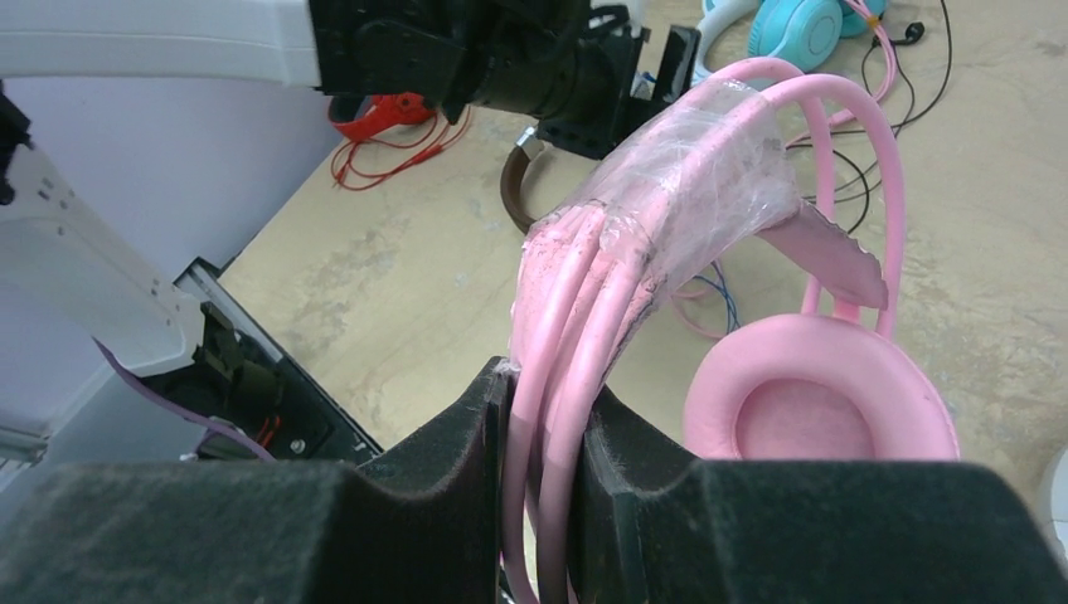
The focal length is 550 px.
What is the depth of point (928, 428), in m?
0.152
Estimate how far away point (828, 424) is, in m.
0.174
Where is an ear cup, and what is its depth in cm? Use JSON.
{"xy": [795, 32], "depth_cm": 49.6}
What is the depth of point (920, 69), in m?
0.506
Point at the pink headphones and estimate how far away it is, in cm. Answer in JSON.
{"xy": [810, 390], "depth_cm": 17.4}
